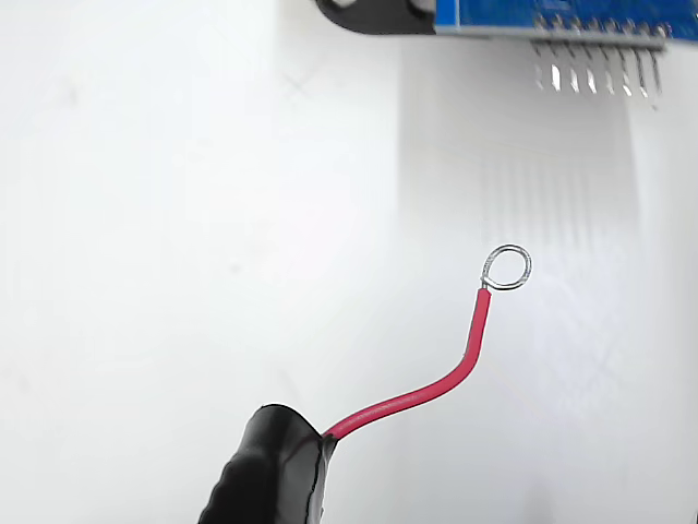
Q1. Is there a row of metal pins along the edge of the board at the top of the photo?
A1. Yes, a row of metal pins sticks out from the board's edge.

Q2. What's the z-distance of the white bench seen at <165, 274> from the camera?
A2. 26.5cm

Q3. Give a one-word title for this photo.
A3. Wiring

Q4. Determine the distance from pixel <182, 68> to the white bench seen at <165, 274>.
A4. 9.0cm

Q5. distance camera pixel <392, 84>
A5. 28.0cm

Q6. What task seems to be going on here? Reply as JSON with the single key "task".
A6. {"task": "handling a wire with a looped end near a circuit board with pins"}

